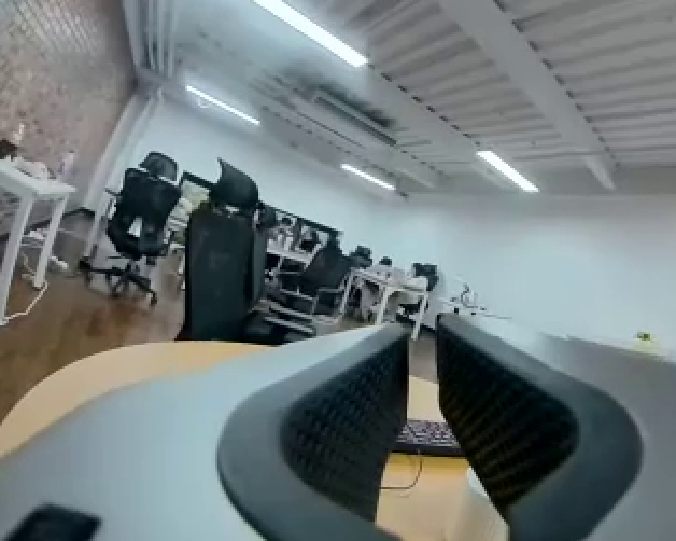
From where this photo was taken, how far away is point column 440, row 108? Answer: 325.4cm
